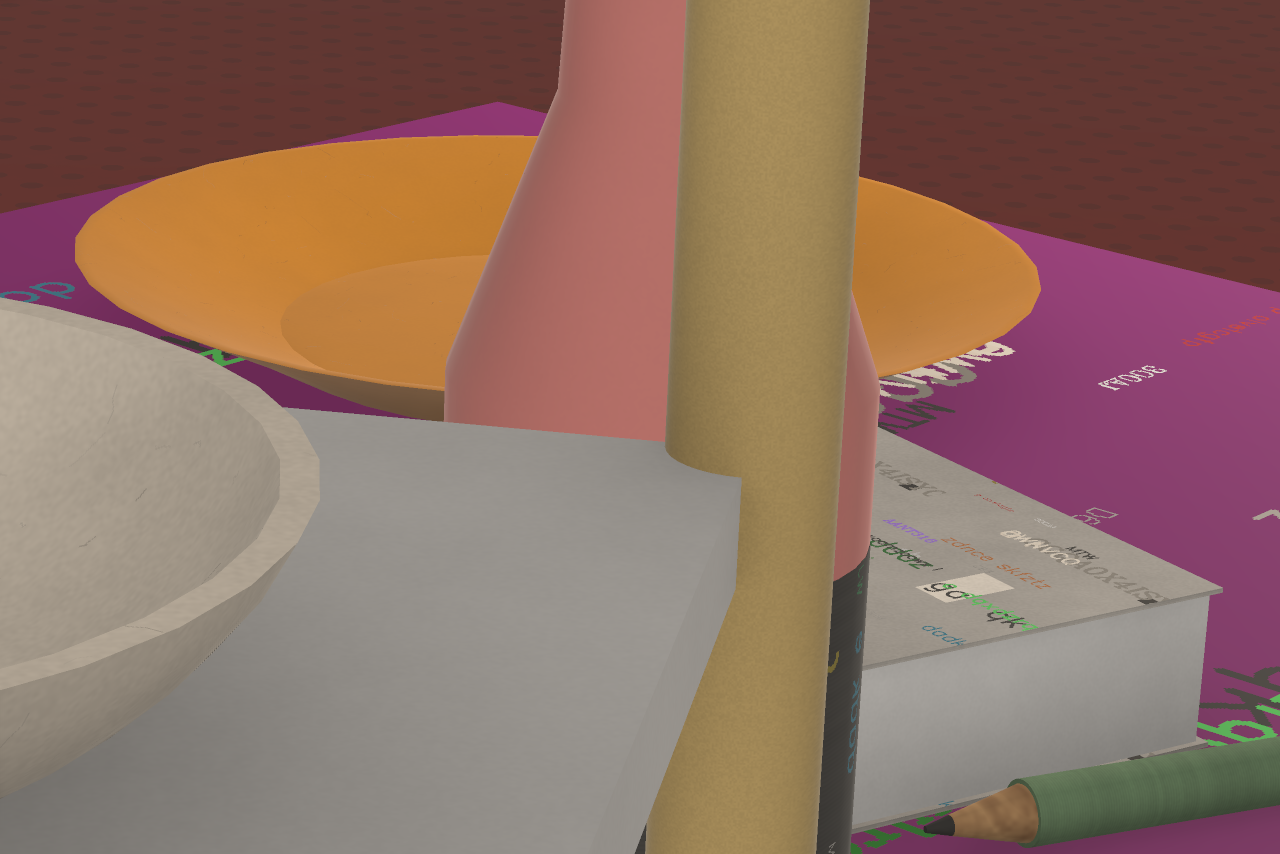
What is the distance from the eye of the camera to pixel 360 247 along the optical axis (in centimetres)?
106.9

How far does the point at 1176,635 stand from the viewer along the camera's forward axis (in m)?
0.76

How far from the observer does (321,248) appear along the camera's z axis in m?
1.06

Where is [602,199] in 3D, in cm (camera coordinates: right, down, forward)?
(-0.5, -3.0, 50.6)

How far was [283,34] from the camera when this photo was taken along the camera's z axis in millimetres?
4506

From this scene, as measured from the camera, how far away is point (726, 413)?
1.201 feet

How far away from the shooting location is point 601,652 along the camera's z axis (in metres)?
0.32

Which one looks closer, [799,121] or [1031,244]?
[799,121]

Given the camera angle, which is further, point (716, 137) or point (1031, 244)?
point (1031, 244)

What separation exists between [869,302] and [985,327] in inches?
2.80

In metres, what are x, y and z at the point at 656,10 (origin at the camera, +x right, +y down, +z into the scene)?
(0.002, -0.054, 0.501)

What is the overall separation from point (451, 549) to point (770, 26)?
0.06m

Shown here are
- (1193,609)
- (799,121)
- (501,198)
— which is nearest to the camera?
(799,121)

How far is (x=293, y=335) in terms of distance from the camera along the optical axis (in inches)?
39.30

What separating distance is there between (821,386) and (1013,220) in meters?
3.50

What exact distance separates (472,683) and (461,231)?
0.78 meters

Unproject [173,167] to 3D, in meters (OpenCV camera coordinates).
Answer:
(-0.472, -0.262, 3.901)

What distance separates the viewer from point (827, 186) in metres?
0.36

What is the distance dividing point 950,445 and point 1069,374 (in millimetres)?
73

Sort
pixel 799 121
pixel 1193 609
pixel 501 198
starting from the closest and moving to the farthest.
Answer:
pixel 799 121, pixel 1193 609, pixel 501 198

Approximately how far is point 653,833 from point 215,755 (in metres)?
0.09

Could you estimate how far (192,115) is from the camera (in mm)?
4113
